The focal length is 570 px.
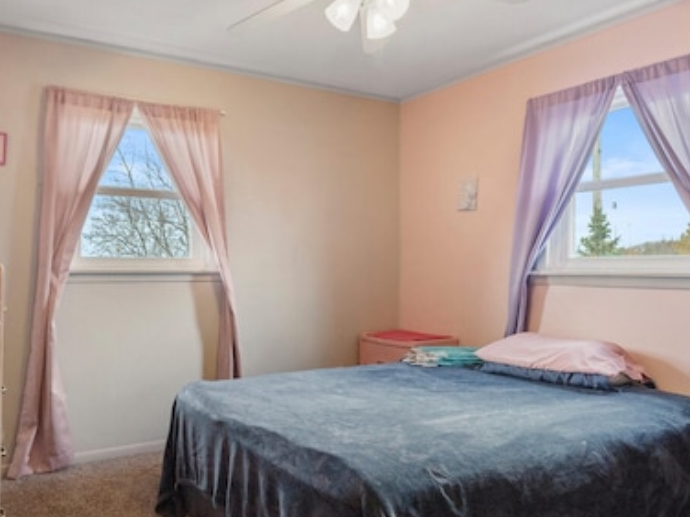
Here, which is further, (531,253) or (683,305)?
(531,253)

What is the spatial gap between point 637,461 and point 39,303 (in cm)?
287

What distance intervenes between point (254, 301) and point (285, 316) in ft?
0.88

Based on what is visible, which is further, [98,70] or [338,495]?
[98,70]

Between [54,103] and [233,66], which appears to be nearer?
[54,103]

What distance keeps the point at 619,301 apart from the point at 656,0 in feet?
4.82

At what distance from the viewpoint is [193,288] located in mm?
3584

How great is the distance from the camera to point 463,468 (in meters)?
1.65

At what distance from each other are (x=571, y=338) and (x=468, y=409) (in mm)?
1231

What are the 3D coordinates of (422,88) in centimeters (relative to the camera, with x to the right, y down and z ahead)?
(54, -122, 430)

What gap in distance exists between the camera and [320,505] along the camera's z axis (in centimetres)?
153

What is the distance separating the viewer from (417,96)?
442 centimetres

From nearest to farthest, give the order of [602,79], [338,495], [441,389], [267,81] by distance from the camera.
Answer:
[338,495] < [441,389] < [602,79] < [267,81]

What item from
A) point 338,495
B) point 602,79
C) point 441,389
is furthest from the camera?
point 602,79

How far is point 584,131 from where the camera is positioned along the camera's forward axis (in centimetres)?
326

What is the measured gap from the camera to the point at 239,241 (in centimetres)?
376

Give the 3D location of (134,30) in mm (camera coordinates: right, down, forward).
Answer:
(-1183, -1273, 3191)

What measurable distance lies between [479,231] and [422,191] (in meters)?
0.65

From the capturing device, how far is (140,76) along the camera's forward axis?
3448 mm

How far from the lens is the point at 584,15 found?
3195 millimetres

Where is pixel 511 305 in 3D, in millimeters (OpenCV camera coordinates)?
(974, 286, 3522)

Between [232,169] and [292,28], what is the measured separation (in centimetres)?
98

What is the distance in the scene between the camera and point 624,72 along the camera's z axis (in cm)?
311
